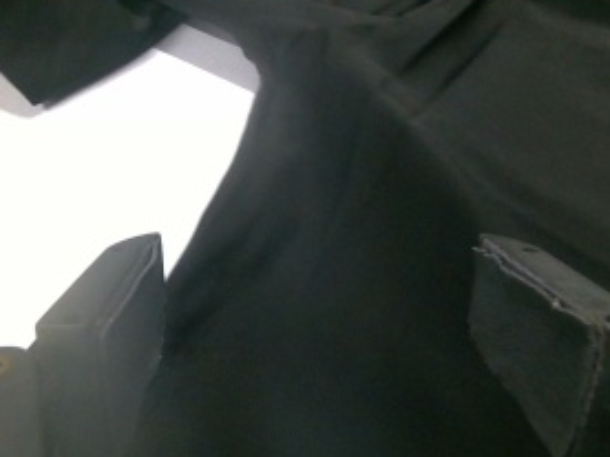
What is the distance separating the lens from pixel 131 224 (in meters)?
0.159

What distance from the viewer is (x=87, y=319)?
0.065 m

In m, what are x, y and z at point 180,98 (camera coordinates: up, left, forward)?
(0.053, 0.051, 0.194)

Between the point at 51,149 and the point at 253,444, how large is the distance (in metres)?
0.135

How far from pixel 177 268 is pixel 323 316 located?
1.80 inches

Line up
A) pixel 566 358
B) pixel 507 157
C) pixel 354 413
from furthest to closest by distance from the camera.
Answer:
pixel 507 157
pixel 354 413
pixel 566 358

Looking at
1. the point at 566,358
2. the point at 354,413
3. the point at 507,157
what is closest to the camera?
the point at 566,358

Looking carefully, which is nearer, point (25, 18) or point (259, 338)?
point (259, 338)

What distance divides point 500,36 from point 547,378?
0.583ft

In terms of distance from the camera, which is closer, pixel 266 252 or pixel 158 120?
pixel 266 252

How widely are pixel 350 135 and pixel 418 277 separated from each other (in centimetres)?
5.0

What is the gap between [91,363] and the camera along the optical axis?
62mm

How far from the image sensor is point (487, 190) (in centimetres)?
16.2

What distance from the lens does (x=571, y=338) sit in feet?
0.228

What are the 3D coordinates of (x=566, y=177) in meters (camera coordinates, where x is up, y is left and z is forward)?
(0.017, -0.087, 0.166)

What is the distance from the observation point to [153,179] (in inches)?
6.68

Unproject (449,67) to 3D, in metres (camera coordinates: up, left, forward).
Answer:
(0.063, -0.057, 0.193)

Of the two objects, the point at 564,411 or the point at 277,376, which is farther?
the point at 277,376

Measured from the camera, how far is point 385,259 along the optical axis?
0.147 meters

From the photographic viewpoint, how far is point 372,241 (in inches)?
5.93

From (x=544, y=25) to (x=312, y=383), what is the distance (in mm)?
185

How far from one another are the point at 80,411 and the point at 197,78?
0.167 m

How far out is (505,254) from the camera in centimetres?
8.8
